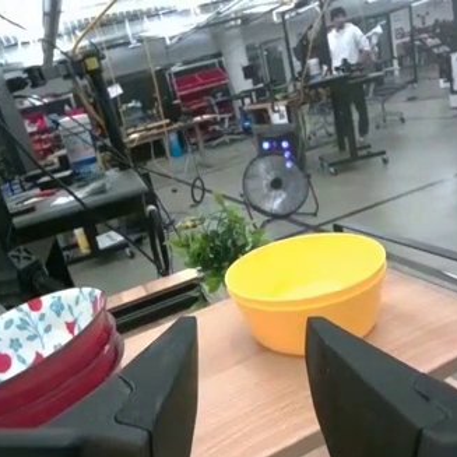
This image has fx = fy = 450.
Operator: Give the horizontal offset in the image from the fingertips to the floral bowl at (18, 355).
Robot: 5.7 in left
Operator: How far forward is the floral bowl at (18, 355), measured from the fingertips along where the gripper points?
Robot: 7.0 in
